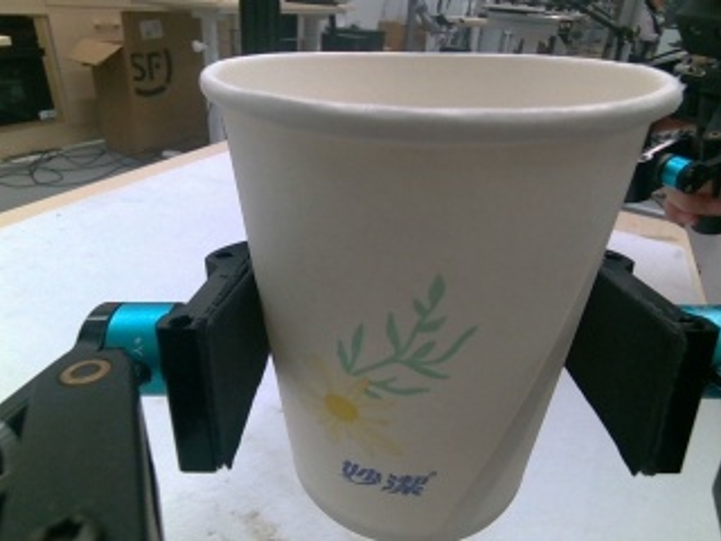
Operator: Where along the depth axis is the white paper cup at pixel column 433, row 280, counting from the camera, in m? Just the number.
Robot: 0.060
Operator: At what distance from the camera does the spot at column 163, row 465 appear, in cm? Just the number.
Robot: 20.9
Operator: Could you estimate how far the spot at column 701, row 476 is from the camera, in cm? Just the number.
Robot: 22.1
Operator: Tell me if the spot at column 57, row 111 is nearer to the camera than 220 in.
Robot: Yes.
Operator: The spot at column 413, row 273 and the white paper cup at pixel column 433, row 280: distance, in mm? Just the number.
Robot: 3
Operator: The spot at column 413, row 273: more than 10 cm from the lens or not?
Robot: No.
